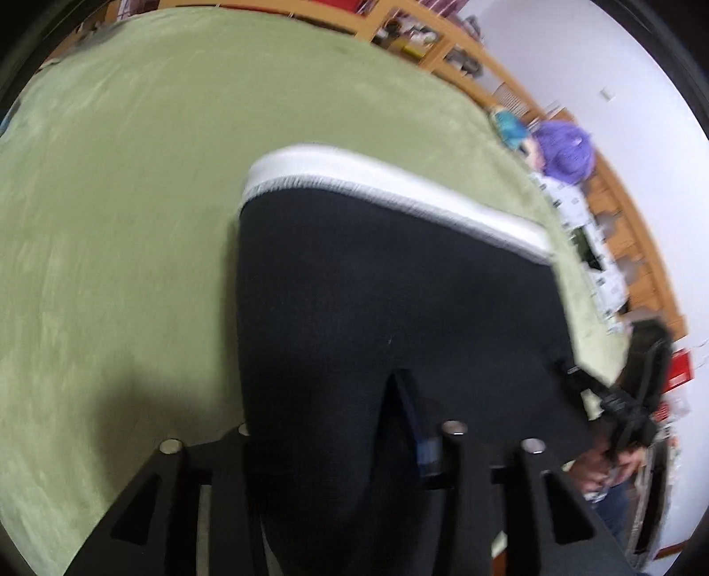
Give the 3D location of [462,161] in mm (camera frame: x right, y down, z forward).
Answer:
(207, -272, 424)

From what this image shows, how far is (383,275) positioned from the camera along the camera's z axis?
0.494 feet

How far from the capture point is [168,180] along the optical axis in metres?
0.157

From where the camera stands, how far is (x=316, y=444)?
9.9cm

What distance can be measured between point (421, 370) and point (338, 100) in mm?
378

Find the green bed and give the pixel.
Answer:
(124, 199)

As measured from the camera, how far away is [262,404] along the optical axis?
0.101 m

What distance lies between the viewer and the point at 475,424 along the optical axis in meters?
0.149

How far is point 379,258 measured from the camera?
15.4cm

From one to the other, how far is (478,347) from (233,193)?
0.208 m

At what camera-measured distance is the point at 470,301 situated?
0.175 meters

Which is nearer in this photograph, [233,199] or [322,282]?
[322,282]

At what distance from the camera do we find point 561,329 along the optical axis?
22.4cm

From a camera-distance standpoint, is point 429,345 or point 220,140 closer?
point 429,345

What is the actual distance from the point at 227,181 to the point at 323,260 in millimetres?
119

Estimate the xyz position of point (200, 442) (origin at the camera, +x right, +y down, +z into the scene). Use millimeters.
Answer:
(-78, 71, 114)

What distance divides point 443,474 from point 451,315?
0.115m
